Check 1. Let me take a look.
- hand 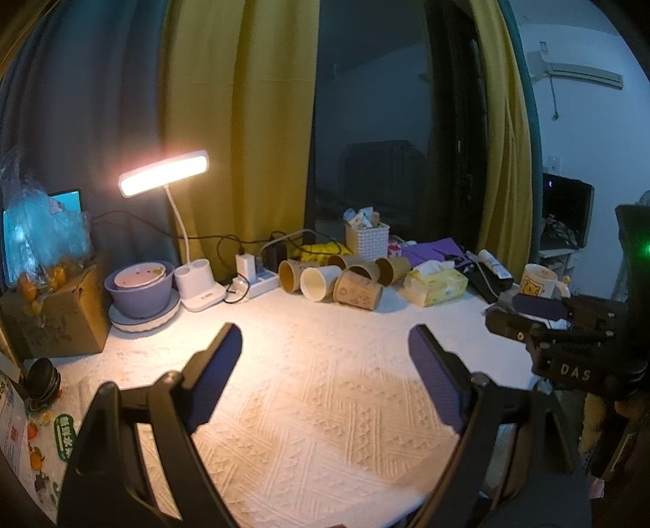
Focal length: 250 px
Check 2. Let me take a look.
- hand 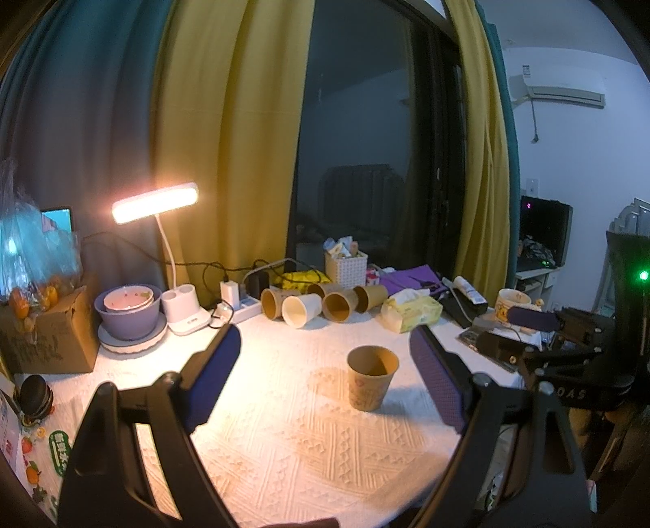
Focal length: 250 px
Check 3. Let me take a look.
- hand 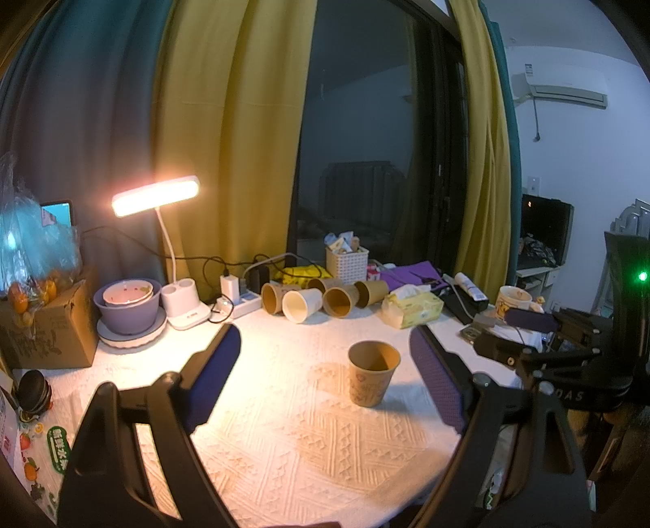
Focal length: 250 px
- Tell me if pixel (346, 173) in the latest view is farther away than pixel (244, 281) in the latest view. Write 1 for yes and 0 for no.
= 1
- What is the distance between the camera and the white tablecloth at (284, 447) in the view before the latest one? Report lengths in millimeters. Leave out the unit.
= 251
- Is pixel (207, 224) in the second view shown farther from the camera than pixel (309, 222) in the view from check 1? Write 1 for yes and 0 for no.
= 0
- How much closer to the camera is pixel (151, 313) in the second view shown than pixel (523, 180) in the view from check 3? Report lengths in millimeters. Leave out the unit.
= 982
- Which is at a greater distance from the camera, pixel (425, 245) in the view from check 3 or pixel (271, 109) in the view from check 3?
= pixel (425, 245) in the view from check 3
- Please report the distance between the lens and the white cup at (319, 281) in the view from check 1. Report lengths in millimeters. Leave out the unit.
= 516
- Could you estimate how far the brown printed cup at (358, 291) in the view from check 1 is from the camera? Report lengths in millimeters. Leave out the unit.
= 478
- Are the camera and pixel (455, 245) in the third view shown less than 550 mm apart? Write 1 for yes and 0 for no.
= 0
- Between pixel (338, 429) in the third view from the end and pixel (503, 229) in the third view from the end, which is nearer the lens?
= pixel (338, 429) in the third view from the end
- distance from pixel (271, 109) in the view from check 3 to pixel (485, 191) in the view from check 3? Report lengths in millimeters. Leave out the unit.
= 1027
